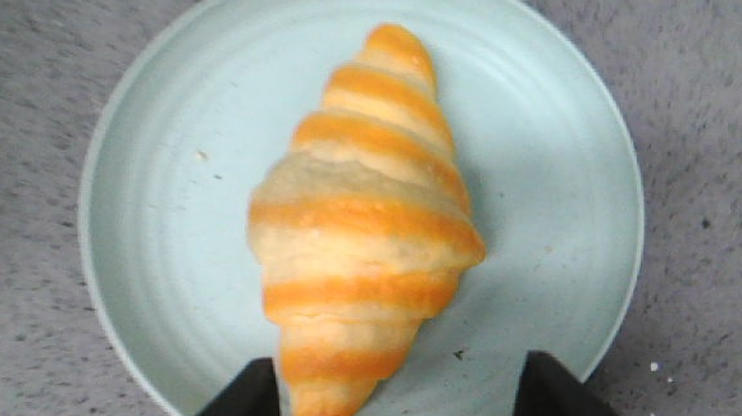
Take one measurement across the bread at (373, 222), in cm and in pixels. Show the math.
Actual size ≈ 8.1 cm
Edge pixels: (256, 256), (468, 196)
Apparent size = √((468 - 256)² + (256 - 196)²) = 220 px
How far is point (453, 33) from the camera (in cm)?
27.8
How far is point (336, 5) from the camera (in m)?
0.277
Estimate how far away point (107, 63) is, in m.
0.278
